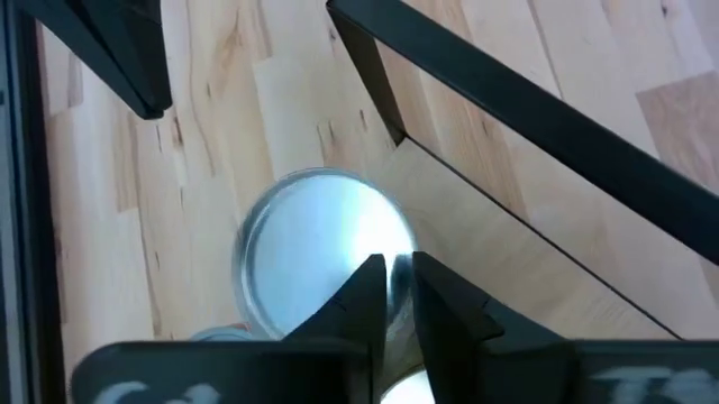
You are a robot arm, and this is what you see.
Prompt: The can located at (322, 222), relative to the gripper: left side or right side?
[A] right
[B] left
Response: [B] left

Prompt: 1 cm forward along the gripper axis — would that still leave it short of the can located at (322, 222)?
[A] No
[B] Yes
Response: [B] Yes

